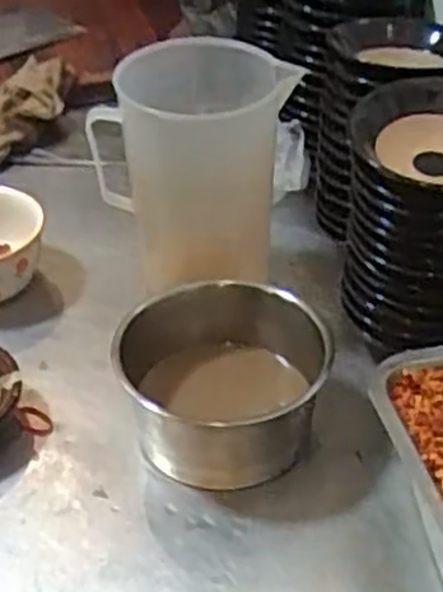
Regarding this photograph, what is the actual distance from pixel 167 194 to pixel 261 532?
296 millimetres

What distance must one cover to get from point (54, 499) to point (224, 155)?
0.297 meters

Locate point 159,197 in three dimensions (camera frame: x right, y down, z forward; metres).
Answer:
(-0.052, -0.082, 0.739)

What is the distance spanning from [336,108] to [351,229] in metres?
0.110

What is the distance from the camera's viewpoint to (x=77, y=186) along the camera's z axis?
3.119 ft

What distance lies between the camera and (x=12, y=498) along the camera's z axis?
0.618 m

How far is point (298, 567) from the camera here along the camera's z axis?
1.862ft

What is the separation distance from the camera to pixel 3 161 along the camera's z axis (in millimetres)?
946

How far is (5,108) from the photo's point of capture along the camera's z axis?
101.5 cm

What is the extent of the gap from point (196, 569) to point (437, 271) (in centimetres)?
27.5

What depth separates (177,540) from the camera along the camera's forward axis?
1.923 ft

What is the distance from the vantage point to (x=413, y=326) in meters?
0.677

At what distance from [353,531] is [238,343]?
7.29 inches

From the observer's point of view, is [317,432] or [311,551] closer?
[311,551]

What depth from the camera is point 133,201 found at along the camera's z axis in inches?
29.71

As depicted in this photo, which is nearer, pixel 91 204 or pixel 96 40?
pixel 91 204

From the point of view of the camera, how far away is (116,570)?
569 mm

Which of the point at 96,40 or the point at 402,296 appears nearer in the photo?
the point at 402,296

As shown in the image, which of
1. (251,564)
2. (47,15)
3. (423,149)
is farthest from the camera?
(47,15)

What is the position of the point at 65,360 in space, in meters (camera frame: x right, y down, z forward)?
(-0.133, 0.056, 0.732)

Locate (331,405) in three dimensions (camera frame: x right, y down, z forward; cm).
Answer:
(8.9, 8.9, 69.1)

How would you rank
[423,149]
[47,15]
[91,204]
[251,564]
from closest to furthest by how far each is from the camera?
1. [251,564]
2. [423,149]
3. [91,204]
4. [47,15]
